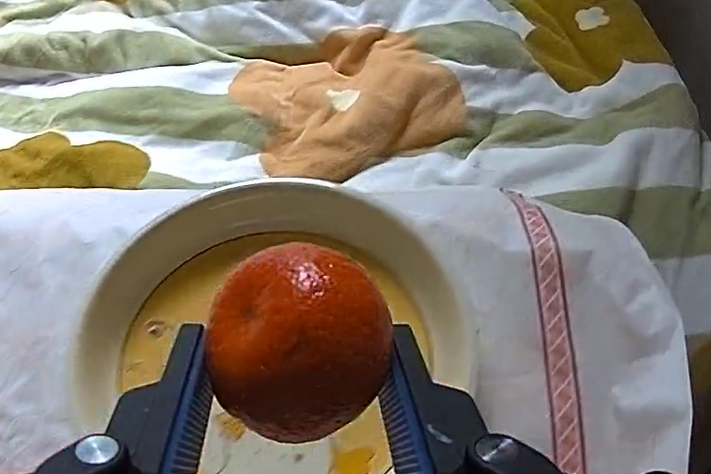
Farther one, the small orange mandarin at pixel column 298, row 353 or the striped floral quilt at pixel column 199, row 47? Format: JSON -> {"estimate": "striped floral quilt"}
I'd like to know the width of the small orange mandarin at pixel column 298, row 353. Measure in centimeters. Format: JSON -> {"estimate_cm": 3.5}
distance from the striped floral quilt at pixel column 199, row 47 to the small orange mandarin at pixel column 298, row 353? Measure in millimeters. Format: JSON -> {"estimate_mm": 712}
